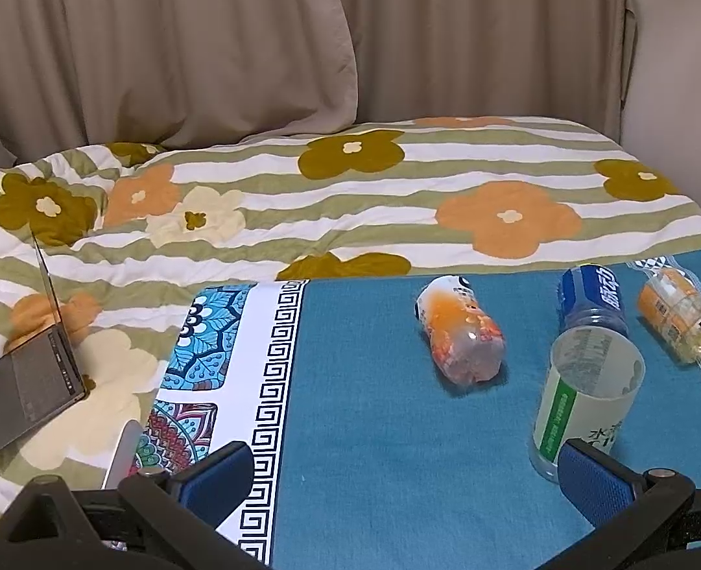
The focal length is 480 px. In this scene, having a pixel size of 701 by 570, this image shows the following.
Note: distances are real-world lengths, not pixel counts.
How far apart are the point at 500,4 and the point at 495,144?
1.724 feet

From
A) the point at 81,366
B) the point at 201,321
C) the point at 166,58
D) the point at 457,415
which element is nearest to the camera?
the point at 457,415

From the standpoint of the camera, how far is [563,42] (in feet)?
4.37

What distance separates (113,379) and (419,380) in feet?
1.79

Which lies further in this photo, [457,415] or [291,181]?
[291,181]

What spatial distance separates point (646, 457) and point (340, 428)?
0.25 metres

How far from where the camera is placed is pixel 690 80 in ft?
3.19

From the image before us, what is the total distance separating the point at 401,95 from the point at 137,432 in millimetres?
1348

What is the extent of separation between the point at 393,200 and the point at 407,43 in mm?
666

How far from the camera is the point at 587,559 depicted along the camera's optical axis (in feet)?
0.19

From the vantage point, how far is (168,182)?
3.966ft

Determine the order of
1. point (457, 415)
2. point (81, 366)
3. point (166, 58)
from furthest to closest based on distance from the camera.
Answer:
point (166, 58) → point (81, 366) → point (457, 415)

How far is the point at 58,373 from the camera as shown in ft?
2.35

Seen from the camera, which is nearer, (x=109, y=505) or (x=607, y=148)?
(x=109, y=505)

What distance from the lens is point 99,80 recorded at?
1304mm

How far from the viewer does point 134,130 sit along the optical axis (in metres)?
1.48

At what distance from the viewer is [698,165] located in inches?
40.12

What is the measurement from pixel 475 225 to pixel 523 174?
255mm

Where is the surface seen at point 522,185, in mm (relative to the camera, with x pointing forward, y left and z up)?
(1008, -373, 227)

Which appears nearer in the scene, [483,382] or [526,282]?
[483,382]

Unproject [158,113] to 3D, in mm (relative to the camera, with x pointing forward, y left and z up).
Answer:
(1472, 653, 585)

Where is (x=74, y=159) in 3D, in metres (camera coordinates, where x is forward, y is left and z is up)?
(1.312, 0.872, 0.409)

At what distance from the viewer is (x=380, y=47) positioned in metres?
1.36
